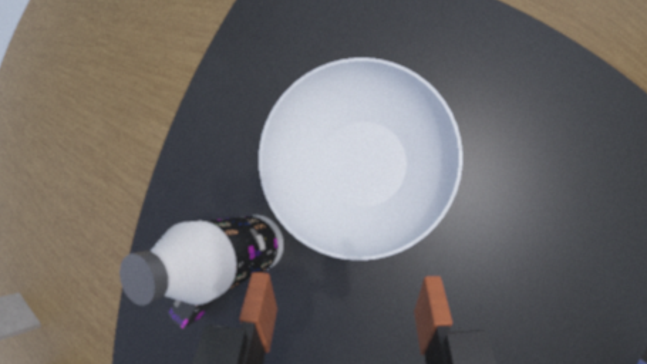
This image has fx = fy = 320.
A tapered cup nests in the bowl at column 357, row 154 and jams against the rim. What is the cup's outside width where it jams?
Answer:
~160 mm
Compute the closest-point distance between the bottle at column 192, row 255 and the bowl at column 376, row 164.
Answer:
~29 mm
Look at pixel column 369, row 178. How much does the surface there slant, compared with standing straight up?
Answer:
~90 degrees
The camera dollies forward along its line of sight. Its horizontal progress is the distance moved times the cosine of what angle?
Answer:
~78 degrees
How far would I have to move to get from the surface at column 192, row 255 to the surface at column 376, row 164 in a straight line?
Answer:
~189 mm
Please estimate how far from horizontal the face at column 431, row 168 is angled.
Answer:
~49 degrees
